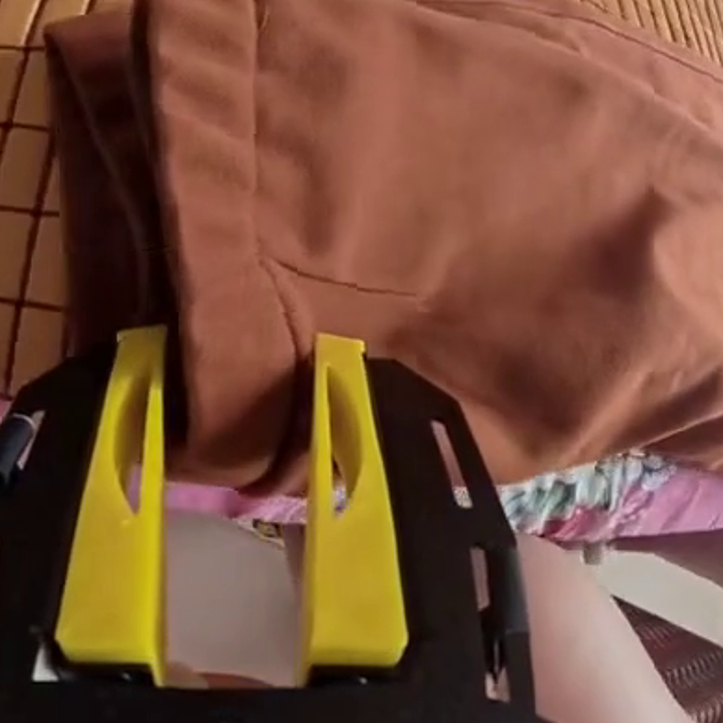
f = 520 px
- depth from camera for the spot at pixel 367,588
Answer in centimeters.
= 7.2
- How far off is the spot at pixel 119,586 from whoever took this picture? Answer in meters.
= 0.064
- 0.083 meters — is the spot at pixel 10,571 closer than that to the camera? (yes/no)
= yes
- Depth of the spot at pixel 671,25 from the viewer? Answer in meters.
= 0.384
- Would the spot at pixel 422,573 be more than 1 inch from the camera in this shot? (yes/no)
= yes
